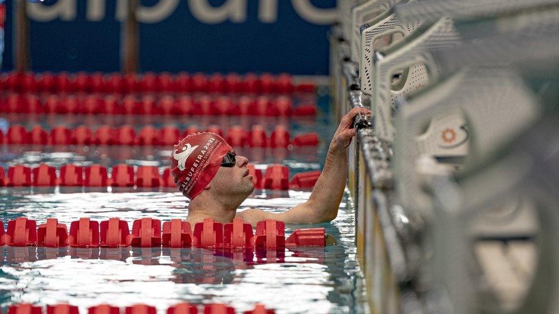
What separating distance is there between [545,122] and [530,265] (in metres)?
1.80

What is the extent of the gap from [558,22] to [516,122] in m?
0.47

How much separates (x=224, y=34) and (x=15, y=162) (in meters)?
14.0

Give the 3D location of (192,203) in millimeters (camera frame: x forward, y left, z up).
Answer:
(11055, 458, -248)

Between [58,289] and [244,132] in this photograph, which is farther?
[244,132]

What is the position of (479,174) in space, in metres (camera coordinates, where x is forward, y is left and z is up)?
(5.15, -0.49, -0.04)

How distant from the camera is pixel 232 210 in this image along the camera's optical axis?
36.1 ft

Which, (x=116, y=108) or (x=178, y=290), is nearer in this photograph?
(x=178, y=290)

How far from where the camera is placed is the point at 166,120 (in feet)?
75.1

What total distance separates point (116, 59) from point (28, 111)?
766cm

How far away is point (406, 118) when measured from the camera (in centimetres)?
635

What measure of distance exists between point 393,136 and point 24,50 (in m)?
22.4

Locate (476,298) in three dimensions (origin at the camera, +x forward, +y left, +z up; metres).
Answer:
(6.07, -0.57, -0.41)

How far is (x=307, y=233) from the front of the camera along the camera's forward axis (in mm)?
10734

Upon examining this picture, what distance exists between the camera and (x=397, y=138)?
6559mm

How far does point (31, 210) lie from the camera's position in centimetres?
1301

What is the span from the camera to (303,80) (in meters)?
30.5

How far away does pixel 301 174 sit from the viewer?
49.7 ft

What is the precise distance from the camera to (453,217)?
4816mm

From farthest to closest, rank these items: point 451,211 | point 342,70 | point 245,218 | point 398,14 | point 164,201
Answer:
point 342,70, point 164,201, point 245,218, point 398,14, point 451,211

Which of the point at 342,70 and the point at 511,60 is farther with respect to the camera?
the point at 342,70

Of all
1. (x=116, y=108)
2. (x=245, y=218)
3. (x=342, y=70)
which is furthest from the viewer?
(x=116, y=108)

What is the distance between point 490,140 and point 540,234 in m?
1.81
